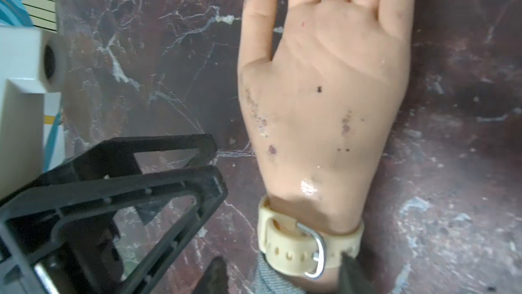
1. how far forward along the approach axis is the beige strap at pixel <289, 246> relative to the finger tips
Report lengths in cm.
Approx. 2.6 centimeters.
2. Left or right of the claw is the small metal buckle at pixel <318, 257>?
It's right for the small metal buckle at pixel <318, 257>.
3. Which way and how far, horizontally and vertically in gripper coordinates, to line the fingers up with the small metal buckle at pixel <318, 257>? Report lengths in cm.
To line the gripper up with the small metal buckle at pixel <318, 257> in its own frame, it should move 1.6 centimeters right and 2.5 centimeters down.
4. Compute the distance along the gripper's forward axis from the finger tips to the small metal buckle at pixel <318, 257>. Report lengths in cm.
2.4 centimeters or so.
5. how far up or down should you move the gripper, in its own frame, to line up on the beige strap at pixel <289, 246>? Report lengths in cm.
The up/down offset of the beige strap at pixel <289, 246> from the tool axis, in the gripper's frame, is 2.1 centimeters down.
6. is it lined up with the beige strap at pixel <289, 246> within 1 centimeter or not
No
